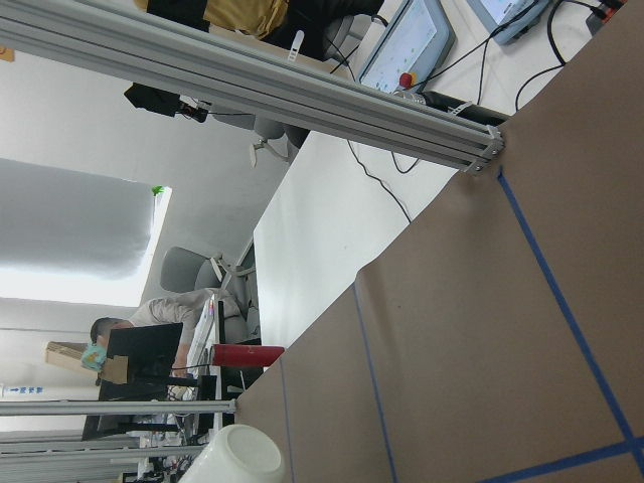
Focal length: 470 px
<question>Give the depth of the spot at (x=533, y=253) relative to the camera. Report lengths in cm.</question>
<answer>About 56.2 centimetres</answer>
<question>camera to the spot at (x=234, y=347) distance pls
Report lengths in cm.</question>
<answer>About 140.0 centimetres</answer>
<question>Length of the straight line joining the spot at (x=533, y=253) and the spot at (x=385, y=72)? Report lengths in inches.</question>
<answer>About 25.9 inches</answer>
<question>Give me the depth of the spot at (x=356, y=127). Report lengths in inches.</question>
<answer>About 21.5 inches</answer>
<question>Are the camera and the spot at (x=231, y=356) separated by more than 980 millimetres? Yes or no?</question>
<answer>Yes</answer>
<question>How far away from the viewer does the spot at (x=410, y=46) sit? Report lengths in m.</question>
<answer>About 0.997 metres</answer>
